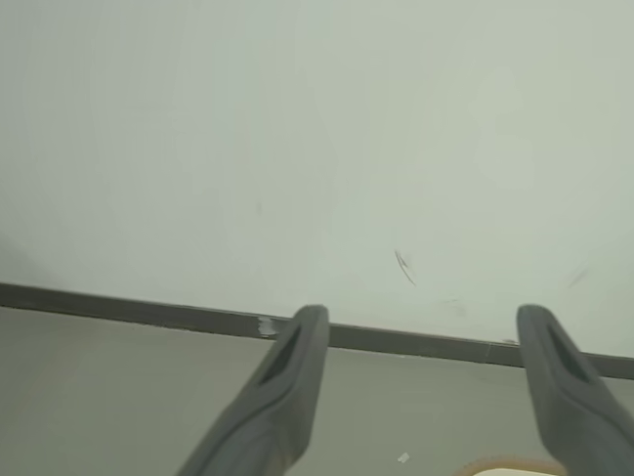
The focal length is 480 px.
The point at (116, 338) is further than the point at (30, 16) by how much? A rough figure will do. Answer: 22 centimetres
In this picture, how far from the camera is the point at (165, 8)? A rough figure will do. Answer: 53 centimetres
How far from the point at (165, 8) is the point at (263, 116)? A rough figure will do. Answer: 14 centimetres
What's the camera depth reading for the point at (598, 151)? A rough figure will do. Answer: 51 centimetres
